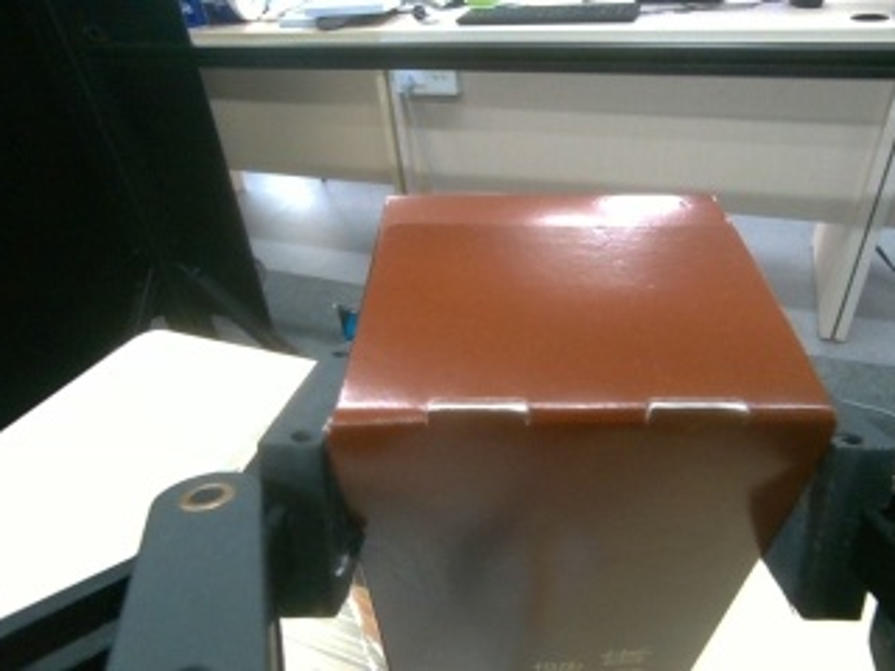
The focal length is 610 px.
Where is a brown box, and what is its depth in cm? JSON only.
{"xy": [583, 426], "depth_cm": 6.6}
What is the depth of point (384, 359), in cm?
7.2
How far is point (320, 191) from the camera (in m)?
2.499
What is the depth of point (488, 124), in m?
1.515
